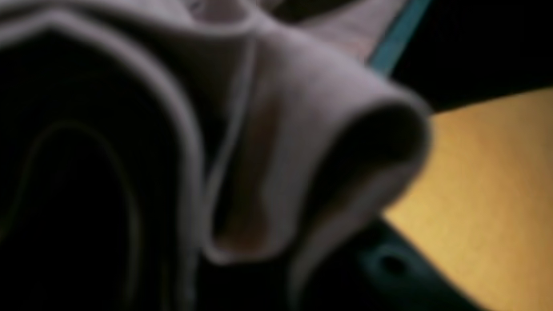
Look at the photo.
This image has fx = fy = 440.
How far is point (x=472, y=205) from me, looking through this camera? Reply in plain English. Judging by eye, point (x=472, y=205) is 1.54 m from the camera.
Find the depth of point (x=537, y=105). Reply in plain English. The z-distance from the camera to point (x=537, y=105) is 1.85 m.
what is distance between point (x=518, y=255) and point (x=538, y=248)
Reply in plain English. The 3D distance between point (x=518, y=255) and point (x=538, y=248) comes to 0.12 m.
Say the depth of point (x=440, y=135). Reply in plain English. Along the camera's viewing axis, point (x=440, y=135) is 1.51 m out.
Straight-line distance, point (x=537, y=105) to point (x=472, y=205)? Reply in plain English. Straight-line distance, point (x=537, y=105) to point (x=472, y=205): 0.61 m.
